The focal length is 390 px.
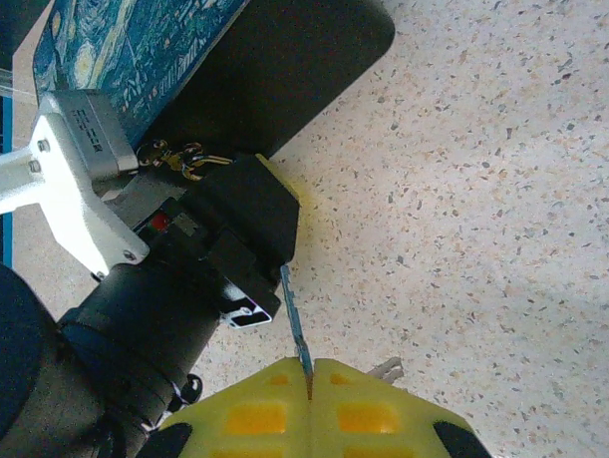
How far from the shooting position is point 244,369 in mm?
267

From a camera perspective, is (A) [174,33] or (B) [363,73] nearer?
(A) [174,33]

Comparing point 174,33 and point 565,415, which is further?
point 174,33

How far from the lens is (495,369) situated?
16.4cm

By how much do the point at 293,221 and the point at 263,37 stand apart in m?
0.086

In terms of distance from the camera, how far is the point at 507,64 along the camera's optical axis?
0.547 ft

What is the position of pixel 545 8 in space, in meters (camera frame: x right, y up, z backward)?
(0.098, 0.089, -0.158)

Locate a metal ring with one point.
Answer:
[389,369]

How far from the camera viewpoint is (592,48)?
148 millimetres

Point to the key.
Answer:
(296, 311)

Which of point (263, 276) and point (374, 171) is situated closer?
point (263, 276)

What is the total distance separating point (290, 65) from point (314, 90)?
1.02 inches

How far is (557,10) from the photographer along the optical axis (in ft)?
0.510

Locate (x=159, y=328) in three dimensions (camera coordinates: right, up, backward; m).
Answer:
(-0.057, -0.040, -0.154)

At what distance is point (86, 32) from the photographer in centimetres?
24.5

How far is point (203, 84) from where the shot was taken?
181 mm

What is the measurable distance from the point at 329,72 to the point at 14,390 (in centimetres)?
18.3

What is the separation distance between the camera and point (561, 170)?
0.152 m

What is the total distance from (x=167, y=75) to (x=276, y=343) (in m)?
0.165
